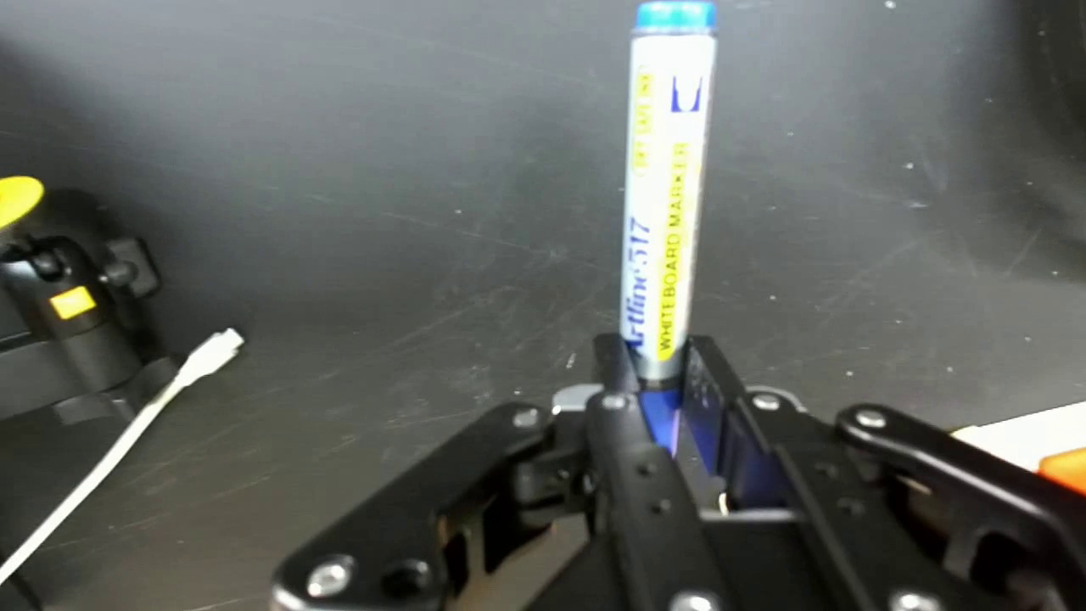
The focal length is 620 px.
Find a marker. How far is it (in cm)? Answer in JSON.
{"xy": [673, 45], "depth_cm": 13.4}
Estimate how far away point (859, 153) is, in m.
0.240
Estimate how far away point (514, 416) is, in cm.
12.0
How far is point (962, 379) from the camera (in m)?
0.287
